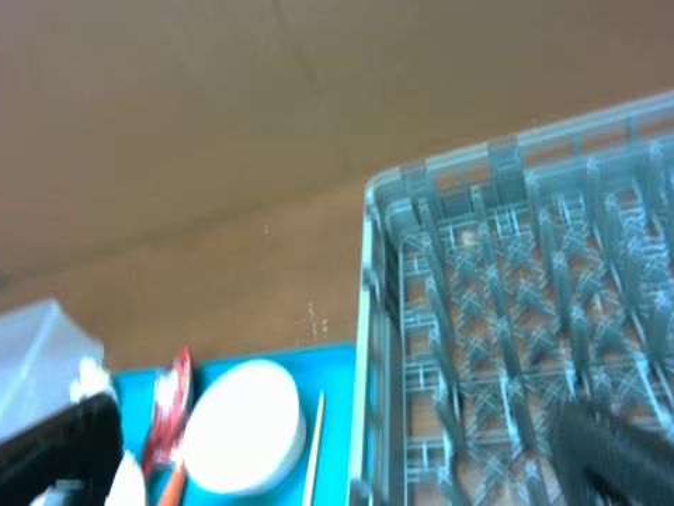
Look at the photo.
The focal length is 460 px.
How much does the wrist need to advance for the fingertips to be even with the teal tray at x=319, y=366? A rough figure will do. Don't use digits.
thirteen inches
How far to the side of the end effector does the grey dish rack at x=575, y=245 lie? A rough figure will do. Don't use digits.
right nine inches
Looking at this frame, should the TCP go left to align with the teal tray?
yes
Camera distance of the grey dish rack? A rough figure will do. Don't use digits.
eighteen inches
